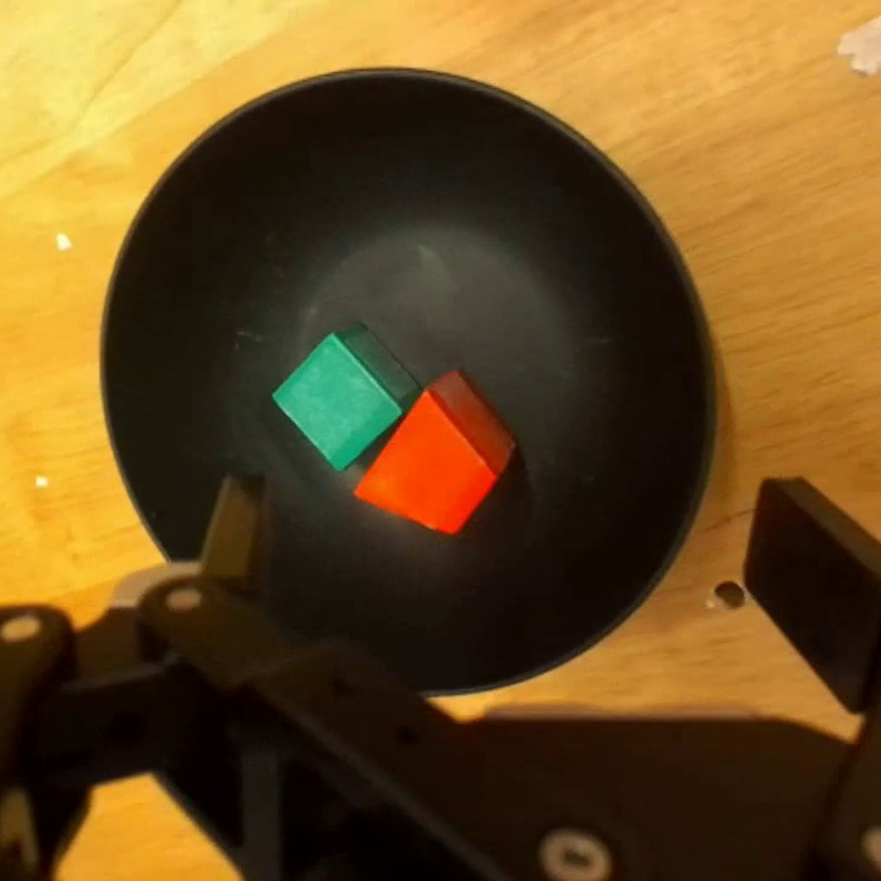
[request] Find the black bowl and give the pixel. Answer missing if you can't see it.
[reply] 422,612
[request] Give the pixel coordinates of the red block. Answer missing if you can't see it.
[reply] 438,457
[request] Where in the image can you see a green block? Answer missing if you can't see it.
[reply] 343,398
